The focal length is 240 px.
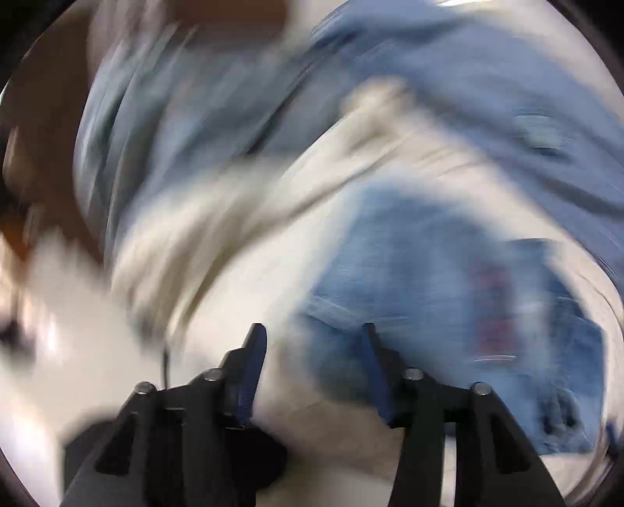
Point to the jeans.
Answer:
[449, 304]

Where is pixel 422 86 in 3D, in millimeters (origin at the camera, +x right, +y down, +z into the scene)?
(209, -339, 318)

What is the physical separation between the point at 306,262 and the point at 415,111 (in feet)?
1.332

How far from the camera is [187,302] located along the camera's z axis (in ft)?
0.520

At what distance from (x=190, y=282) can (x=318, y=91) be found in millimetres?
399

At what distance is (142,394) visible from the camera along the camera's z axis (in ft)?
0.200

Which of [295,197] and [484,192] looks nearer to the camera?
[295,197]

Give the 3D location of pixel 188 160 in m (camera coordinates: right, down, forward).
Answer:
(-0.111, -0.098, 0.181)

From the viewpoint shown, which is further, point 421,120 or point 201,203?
point 421,120

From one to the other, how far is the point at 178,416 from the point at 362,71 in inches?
22.38

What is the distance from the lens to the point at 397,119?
33.0 cm

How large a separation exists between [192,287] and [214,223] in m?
0.049

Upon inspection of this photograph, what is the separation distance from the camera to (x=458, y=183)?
0.340 meters

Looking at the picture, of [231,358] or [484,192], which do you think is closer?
[231,358]

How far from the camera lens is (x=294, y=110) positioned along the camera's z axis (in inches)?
10.81

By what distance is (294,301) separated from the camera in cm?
17.8

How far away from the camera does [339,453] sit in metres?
0.126

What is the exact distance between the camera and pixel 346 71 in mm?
382
